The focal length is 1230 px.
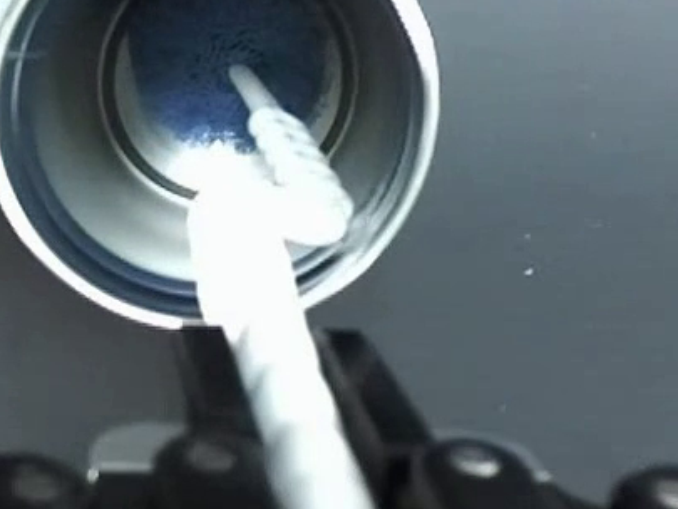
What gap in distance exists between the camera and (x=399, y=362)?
47.9 centimetres

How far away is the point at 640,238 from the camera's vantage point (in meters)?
0.477

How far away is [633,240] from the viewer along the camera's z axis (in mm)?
477

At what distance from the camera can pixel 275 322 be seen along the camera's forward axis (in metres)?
0.168

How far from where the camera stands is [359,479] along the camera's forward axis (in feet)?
0.479

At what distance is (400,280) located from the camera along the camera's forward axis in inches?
18.67

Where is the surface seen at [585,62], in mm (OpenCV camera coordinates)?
(83, -67, 466)

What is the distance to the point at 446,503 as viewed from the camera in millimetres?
127

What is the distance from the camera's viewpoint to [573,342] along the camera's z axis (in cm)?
48.2

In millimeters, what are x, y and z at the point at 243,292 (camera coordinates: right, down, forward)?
(-13, 5, 174)

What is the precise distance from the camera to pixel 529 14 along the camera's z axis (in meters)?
0.462

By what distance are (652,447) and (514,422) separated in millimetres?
49

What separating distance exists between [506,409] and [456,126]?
0.108 meters

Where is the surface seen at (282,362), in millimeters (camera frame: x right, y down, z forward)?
(-7, 14, 160)
